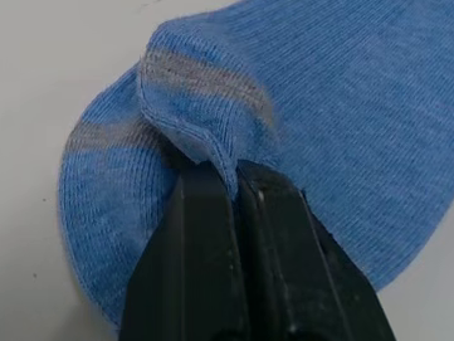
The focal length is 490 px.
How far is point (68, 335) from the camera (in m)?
0.100
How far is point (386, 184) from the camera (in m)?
0.118
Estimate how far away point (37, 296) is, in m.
0.102
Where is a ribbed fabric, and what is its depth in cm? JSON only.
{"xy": [364, 77], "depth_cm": 13.4}
